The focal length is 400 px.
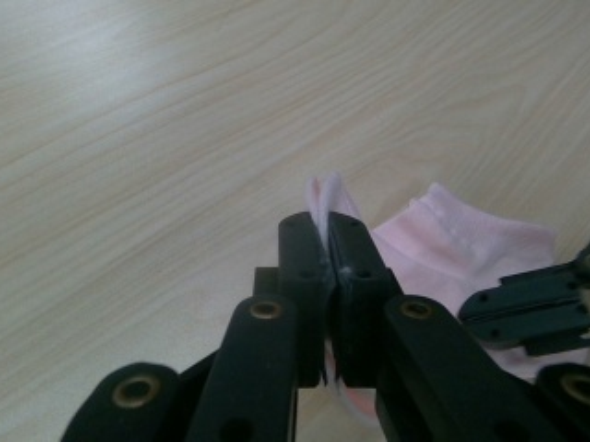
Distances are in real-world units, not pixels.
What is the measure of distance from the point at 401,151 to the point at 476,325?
12.1 cm

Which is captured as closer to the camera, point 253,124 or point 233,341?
point 233,341

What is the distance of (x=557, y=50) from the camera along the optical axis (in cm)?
30.4

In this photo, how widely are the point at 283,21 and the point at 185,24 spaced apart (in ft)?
0.21

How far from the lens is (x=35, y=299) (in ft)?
0.53

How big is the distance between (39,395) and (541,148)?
290mm

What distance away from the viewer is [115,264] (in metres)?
0.17

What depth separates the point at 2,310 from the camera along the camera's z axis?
156 mm

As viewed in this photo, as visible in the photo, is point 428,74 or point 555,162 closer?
point 555,162

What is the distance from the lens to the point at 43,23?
0.23 metres

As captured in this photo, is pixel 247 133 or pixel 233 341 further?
pixel 247 133

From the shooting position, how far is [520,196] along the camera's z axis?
22.9 centimetres

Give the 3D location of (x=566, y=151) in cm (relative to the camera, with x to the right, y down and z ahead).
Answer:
(16.8, -4.3, 25.2)

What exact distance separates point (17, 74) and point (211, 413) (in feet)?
0.78

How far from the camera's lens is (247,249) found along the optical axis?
0.613 ft

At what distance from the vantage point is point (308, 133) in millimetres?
226

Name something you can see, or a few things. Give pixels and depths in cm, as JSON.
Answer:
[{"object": "sock", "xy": [460, 236], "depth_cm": 19.7}]

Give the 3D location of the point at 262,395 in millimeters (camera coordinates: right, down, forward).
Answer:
(-4, 23, 53)
